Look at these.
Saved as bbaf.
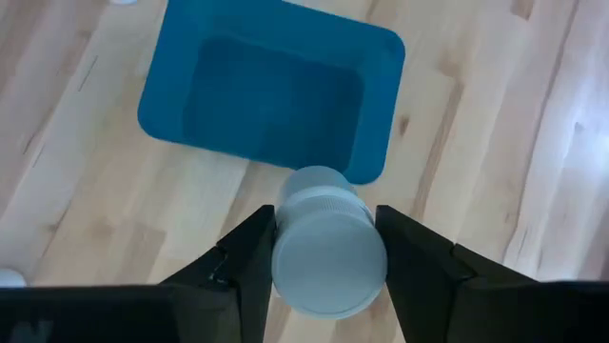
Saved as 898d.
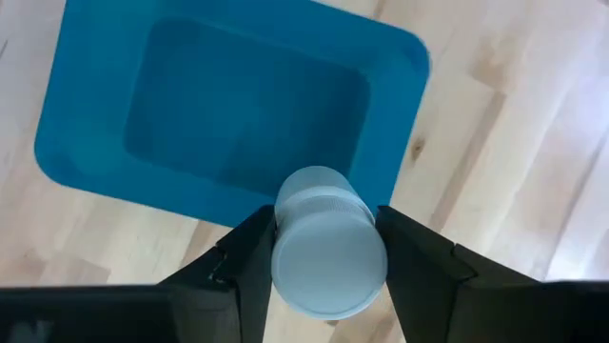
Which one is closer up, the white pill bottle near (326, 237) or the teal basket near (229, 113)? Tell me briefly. The white pill bottle is closer to the camera.
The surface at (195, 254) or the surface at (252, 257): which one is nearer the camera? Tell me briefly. Should be the surface at (252, 257).
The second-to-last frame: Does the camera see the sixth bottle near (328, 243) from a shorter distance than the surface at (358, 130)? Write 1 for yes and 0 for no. 1
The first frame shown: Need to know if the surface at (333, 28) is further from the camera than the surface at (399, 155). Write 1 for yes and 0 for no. 0
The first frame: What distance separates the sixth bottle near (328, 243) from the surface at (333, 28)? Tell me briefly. About 20.7 cm.
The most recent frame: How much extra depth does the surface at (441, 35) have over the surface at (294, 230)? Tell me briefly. Looks like 14.1 cm.
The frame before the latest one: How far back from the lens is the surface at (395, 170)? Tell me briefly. 30.6 cm or so.
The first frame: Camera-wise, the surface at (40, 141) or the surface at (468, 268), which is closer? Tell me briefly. The surface at (468, 268), by the look of it.
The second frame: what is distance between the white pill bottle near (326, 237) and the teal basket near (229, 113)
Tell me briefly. Around 15.6 cm, point to point.
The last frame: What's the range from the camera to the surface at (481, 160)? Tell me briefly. I'd say 24.2 cm.
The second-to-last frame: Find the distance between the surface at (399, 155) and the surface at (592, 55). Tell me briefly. Roughly 25.4 cm in a straight line.
